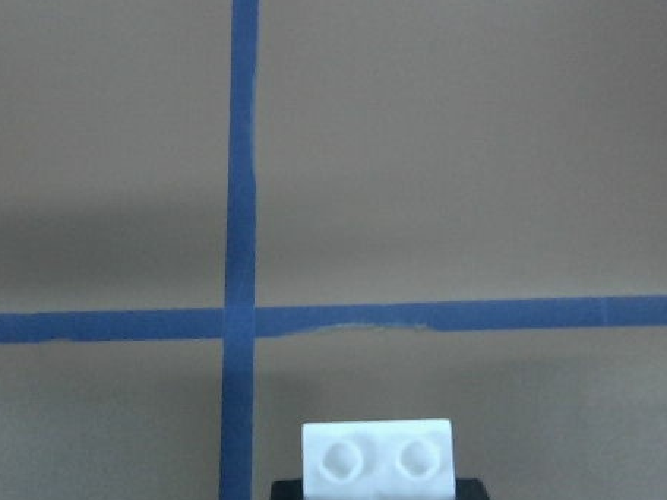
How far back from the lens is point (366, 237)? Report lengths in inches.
around 9 inches
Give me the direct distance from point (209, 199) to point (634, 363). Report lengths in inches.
around 6 inches
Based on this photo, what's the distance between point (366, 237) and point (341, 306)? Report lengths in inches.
around 1 inch
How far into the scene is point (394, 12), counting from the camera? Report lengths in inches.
around 10 inches
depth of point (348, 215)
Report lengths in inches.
around 9 inches
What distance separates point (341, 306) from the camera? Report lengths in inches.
around 9 inches
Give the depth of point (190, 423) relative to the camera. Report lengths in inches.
around 8 inches
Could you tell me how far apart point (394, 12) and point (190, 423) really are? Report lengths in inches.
around 6 inches
